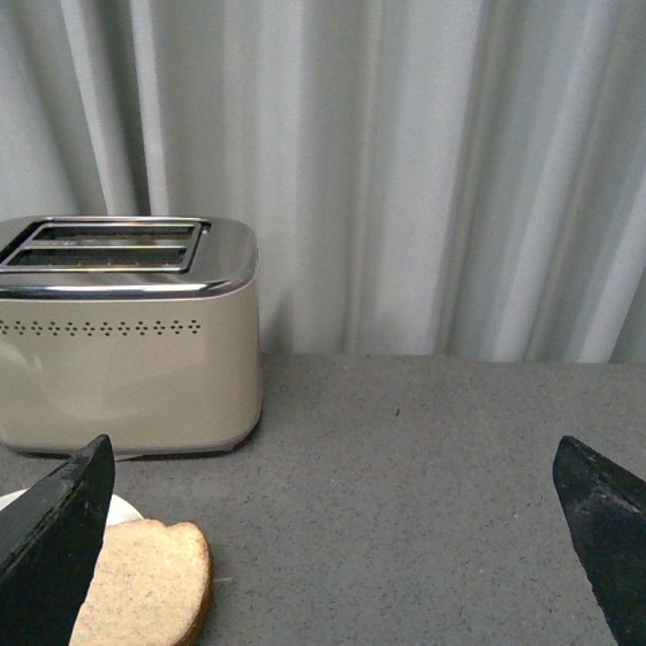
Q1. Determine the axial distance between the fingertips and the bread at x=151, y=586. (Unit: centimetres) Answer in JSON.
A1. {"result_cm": 14.0}

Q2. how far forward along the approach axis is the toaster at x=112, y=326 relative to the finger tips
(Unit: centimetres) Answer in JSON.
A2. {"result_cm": 27.5}

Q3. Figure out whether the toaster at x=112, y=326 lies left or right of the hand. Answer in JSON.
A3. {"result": "left"}

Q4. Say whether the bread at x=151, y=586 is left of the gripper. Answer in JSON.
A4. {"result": true}

